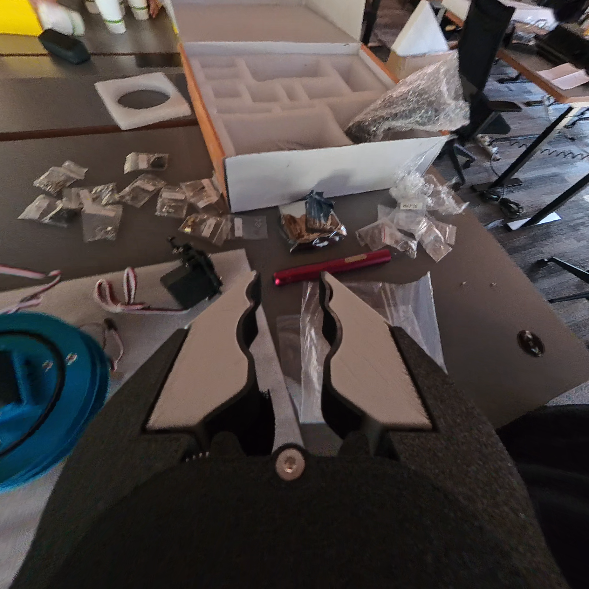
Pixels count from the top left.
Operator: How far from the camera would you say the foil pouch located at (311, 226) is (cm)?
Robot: It's roughly 34.3 cm from the lens.
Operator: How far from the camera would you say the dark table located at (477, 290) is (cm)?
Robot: It's roughly 35.9 cm from the lens.
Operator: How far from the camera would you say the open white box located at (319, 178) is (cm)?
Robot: It's roughly 36.5 cm from the lens.
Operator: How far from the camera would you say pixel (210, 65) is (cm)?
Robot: It's roughly 42.4 cm from the lens.
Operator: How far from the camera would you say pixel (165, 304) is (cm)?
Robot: It's roughly 28.9 cm from the lens.
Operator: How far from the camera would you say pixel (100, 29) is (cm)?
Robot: It's roughly 108.9 cm from the lens.
